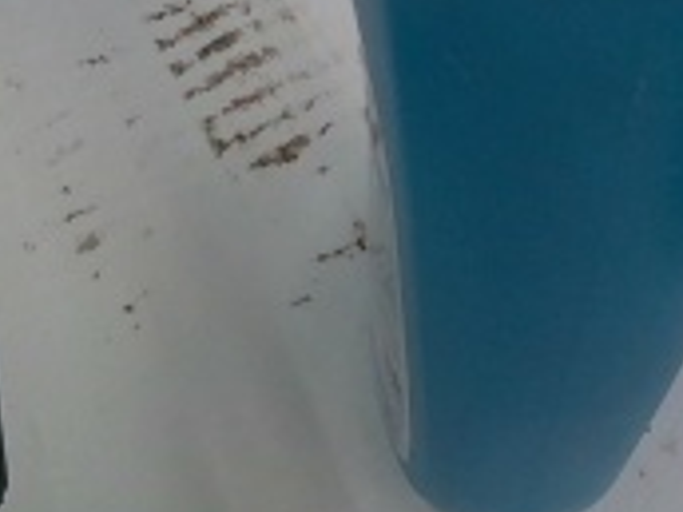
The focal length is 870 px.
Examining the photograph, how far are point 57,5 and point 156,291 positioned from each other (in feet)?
0.362

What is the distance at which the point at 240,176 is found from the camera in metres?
0.223

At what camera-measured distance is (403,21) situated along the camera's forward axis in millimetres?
84

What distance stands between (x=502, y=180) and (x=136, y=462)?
0.405ft

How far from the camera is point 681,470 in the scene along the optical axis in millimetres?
174

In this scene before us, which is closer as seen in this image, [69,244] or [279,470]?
[279,470]

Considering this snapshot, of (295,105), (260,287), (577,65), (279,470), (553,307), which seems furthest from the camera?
(295,105)

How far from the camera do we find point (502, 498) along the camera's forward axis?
15.2 centimetres

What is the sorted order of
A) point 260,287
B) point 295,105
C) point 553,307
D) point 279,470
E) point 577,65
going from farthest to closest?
point 295,105 > point 260,287 > point 279,470 > point 553,307 > point 577,65

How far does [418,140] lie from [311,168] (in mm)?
130

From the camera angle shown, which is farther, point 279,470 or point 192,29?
point 192,29

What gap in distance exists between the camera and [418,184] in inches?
3.88

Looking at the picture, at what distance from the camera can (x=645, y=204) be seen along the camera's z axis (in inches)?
3.65

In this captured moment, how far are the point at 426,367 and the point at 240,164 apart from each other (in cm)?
11.3

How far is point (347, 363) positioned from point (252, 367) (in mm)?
22

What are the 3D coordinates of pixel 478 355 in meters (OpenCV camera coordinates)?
(0.018, 0.013, 0.117)

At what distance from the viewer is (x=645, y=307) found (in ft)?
0.353

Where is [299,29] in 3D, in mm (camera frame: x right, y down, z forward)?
(-12, -65, 249)

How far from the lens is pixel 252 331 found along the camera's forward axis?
19.9 cm

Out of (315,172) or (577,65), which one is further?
(315,172)

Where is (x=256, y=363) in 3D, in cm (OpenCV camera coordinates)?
(-1.9, 2.4, 19.5)

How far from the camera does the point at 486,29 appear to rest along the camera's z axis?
3.12 inches

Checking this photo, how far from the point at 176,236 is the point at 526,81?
0.146 meters
